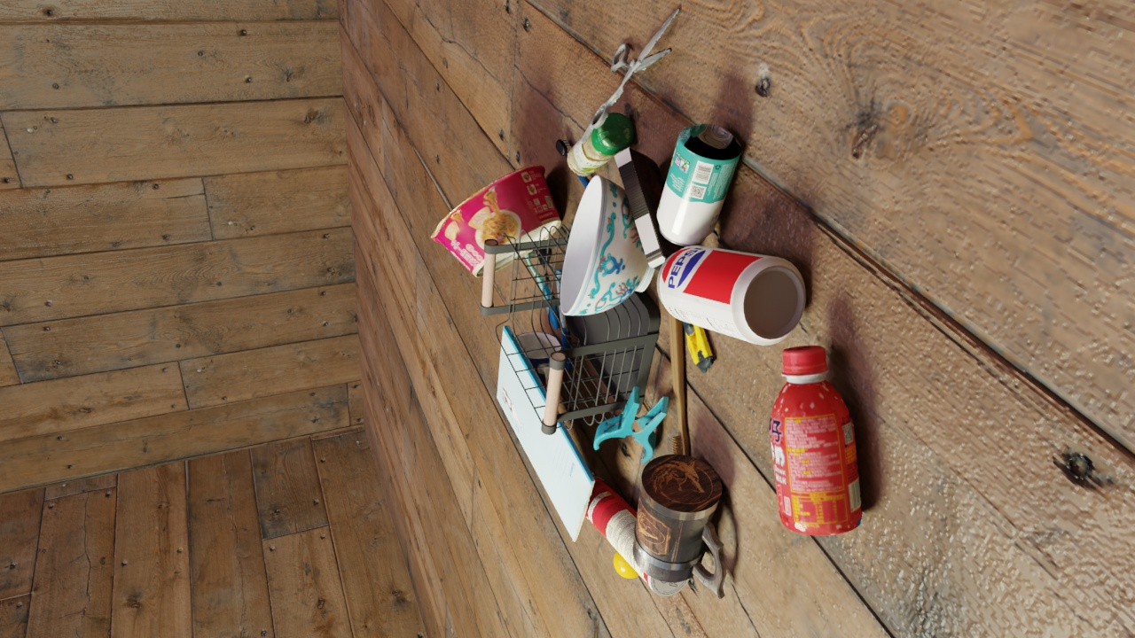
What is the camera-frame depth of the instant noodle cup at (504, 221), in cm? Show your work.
Opposite edges: (432, 239), (545, 177)
Actual span across the line of sight ≈ 17.2 cm
Apparent span = √((545 − 432)² + (239 − 177)²) = 129 px
Focal length ≈ 810 px
Distance from the camera = focal length × actual span / apparent span = 810 × 17.2 / 129 = 108.0 cm
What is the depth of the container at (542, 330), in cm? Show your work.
Opposite edges: (566, 228), (566, 422)
Actual span across the line of sight ≈ 23.2 cm
Apparent span = 422 − 228 = 194 px
Distance from the camera = focal length × actual span / apparent span = 810 × 23.2 / 194 = 96.9 cm
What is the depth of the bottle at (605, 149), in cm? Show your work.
Opposite edges: (569, 167), (632, 120)
Actual span across the line of sight ≈ 8.8 cm
Apparent span = √((632 − 569)² + (167 − 120)²) = 79 px
Distance from the camera = focal length × actual span / apparent span = 810 × 8.8 / 79 = 90.2 cm
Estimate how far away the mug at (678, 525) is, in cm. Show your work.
Opposite edges: (671, 454), (671, 595)
Actual span across the line of sight ≈ 14.2 cm
Apparent span = 595 − 454 = 141 px
Distance from the camera = focal length × actual span / apparent span = 810 × 14.2 / 141 = 81.6 cm
